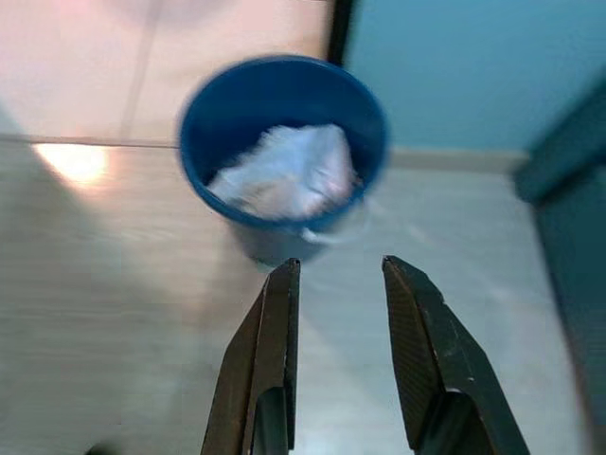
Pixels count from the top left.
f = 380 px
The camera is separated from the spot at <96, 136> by 80.1 cm.
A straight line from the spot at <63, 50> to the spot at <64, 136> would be 23.6 cm long.
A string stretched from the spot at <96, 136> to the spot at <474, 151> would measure 77.1 cm.
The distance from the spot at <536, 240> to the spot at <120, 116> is 89.7 cm.
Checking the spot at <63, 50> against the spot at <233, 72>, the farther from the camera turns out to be the spot at <63, 50>.
